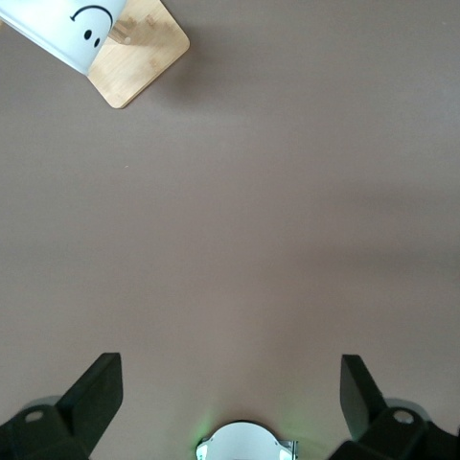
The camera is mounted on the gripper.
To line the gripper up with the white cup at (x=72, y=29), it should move 15 cm to the left and 22 cm up.
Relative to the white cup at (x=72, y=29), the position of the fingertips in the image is lower.
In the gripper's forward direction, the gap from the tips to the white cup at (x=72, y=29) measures 17 cm.
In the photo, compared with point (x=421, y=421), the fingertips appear higher.
